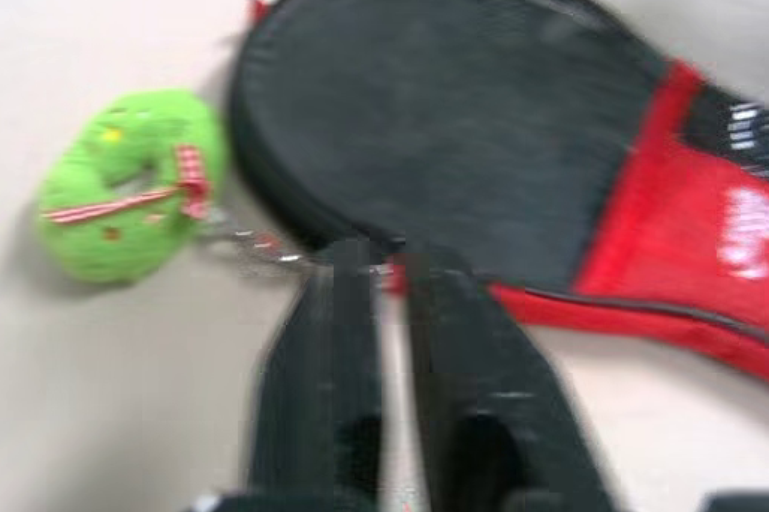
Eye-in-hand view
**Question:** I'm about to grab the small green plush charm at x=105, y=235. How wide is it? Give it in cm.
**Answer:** about 5 cm

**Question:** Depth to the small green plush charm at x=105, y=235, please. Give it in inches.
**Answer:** about 7 in

